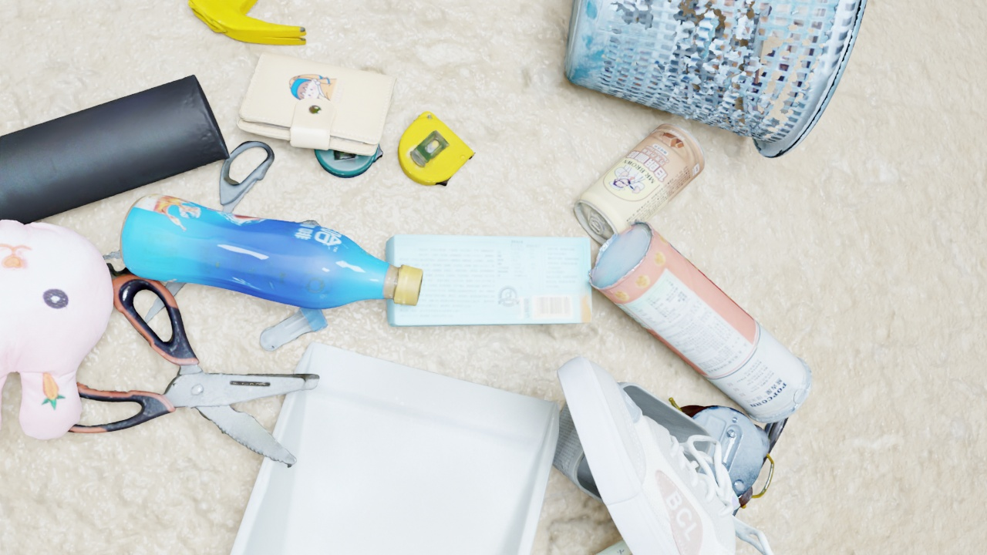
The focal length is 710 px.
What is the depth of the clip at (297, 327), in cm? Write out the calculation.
Edge pixels: (259, 341), (323, 313)
Physical size ≈ 5.7 cm
Apparent size = √((323 − 259)² + (341 − 313)²) = 70 px
Distance from the camera = focal length × physical size ÷ apparent size = 710 × 5.7 ÷ 70 = 57.8 cm
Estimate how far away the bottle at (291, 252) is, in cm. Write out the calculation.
Edge pixels: (121, 231), (421, 289)
Physical size ≈ 23.3 cm
Apparent size = √((421 − 121)² + (289 − 231)²) = 306 px
Distance from the camera = focal length × physical size ÷ apparent size = 710 × 23.3 ÷ 306 = 54.1 cm
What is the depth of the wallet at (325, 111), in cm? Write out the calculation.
Edge pixels: (245, 93), (386, 119)
Physical size ≈ 11.7 cm
Apparent size = √((386 − 245)² + (119 − 93)²) = 143 px
Distance from the camera = focal length × physical size ÷ apparent size = 710 × 11.7 ÷ 143 = 58.1 cm
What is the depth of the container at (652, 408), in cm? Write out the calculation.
Edge pixels: (557, 469), (667, 404)
Physical size ≈ 10.6 cm
Apparent size = √((667 − 557)² + (469 − 404)²) = 128 px
Distance from the camera = focal length × physical size ÷ apparent size = 710 × 10.6 ÷ 128 = 58.8 cm
